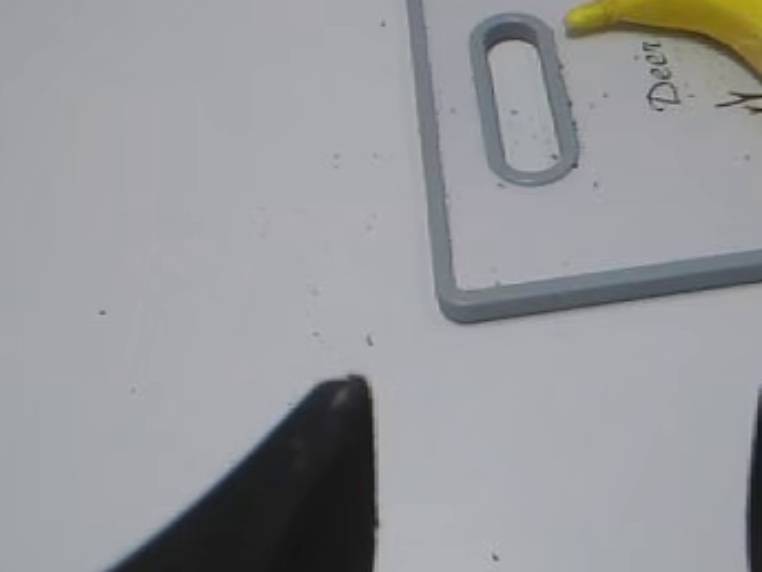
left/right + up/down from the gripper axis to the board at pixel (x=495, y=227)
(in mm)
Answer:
left by 22 mm and down by 112 mm
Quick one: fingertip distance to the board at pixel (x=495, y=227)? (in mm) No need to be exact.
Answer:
332 mm
